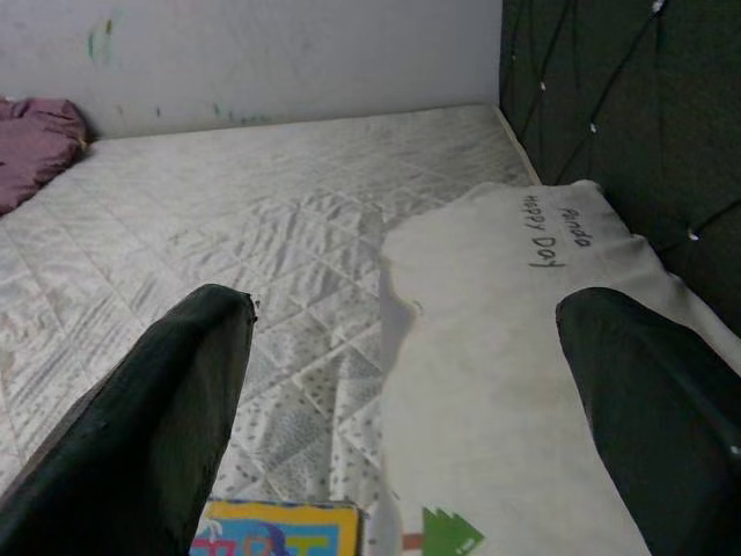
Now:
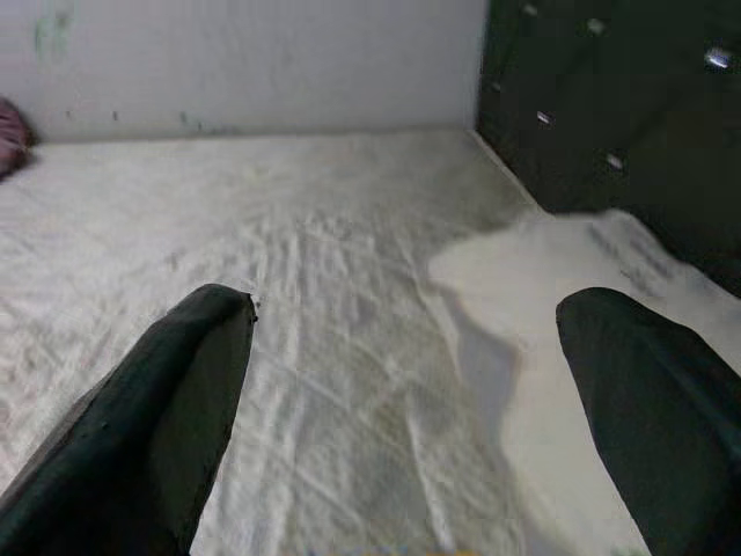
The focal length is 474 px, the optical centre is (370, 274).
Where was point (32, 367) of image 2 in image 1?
[42, 327]
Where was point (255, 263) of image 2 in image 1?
[244, 240]
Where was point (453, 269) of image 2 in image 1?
[398, 241]
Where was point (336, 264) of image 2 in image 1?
[316, 241]
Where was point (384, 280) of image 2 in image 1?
[357, 256]
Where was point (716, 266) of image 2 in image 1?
[661, 235]
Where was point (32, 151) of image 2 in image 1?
[92, 146]
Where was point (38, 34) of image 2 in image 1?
[92, 41]
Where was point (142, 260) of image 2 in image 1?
[151, 237]
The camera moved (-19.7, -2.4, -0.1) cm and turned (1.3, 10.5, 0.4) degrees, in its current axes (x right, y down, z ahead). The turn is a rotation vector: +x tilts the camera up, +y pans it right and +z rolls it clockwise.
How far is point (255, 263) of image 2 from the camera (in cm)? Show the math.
Same point in image 1: (244, 240)
Lens distortion: small
Without the rotation = (244, 240) rotated by (-1.3, -10.5, -0.4) degrees = (145, 250)
Disparity in x = 145 − 255 = -110 px
Pixels from centre = 145 − 370 = -225 px
Depth = (focal length × move right − pixels from centre × move ahead) / disparity = (474 × (-19.7) − (-225) × (-0.1)) / (-110) = (-9337.8 − 22.5) / (-110) = -9360.3 / (-110) = 85.1 cm
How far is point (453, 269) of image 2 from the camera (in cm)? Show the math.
Same point in image 1: (398, 241)
Lens distortion: small
Without the rotation = (398, 241) rotated by (-1.3, -10.5, -0.4) degrees = (311, 252)
Disparity in x = 311 − 453 = -142 px
Pixels from centre = 311 − 370 = -59 px
Depth = (focal length × move right − pixels from centre × move ahead) / disparity = (474 × (-19.7) − (-59) × (-0.1)) / (-142) = (-9337.8 − 5.9) / (-142) = -9343.7 / (-142) = 65.8 cm
